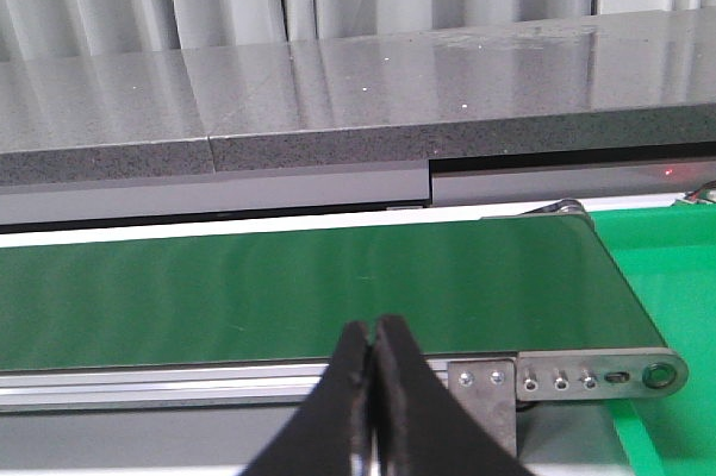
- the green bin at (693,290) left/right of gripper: Right
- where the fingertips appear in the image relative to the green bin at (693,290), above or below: Below
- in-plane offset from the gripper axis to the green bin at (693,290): Right by 237 millimeters, down by 140 millimeters
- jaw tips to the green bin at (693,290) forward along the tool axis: 281 millimeters
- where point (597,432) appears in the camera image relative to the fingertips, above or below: Below
